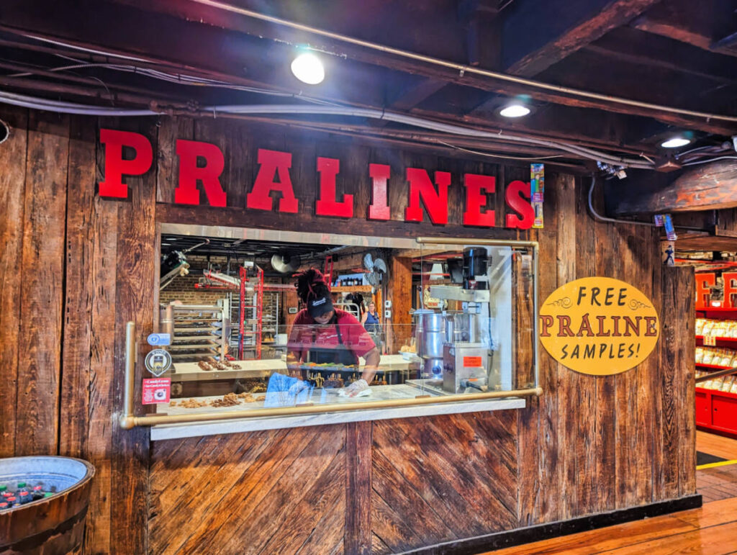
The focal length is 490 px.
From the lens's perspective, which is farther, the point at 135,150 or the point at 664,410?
the point at 664,410

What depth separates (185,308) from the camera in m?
2.86

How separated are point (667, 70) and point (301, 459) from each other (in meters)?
2.87

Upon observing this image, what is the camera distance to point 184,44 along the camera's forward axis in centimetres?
212

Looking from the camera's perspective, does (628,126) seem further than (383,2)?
Yes

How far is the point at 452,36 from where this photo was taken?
6.60 ft

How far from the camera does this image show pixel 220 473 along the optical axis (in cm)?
272

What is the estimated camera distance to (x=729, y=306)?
262 inches

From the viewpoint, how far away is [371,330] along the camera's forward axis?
351 centimetres

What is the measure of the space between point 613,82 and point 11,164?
2.95 m

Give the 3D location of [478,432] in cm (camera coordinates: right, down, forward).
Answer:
(75, 106, 335)

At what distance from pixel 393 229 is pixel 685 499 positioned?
3.31 metres

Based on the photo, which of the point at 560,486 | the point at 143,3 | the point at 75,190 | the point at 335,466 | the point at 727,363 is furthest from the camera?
the point at 727,363

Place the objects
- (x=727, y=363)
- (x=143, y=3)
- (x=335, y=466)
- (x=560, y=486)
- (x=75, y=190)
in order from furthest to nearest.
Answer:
(x=727, y=363)
(x=560, y=486)
(x=335, y=466)
(x=75, y=190)
(x=143, y=3)

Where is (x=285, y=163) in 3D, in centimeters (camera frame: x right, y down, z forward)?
(-49, -67, 290)

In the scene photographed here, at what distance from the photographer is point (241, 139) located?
2.83 m

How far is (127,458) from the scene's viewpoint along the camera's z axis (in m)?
2.54

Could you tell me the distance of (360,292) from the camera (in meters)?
9.25

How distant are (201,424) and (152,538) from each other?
2.13 ft

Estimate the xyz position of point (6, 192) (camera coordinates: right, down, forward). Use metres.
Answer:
(-1.75, -0.41, 2.37)

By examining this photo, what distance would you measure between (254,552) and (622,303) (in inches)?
123

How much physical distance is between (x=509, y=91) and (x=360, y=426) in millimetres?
2062

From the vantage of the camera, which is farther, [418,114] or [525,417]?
[525,417]
